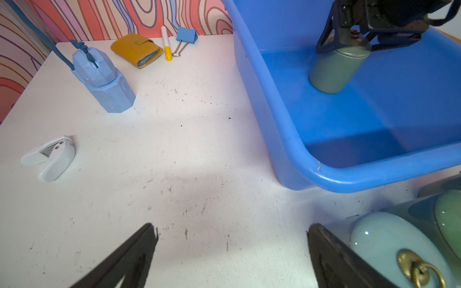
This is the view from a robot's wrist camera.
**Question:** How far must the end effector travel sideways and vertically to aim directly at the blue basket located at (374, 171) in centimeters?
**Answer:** 11.4 cm to the right and 0.9 cm up

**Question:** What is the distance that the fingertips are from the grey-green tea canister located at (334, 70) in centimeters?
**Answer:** 34.3 cm

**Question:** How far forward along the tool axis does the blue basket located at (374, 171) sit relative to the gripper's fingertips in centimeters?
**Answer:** 4.2 cm

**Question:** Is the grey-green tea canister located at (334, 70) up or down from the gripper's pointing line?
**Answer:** up

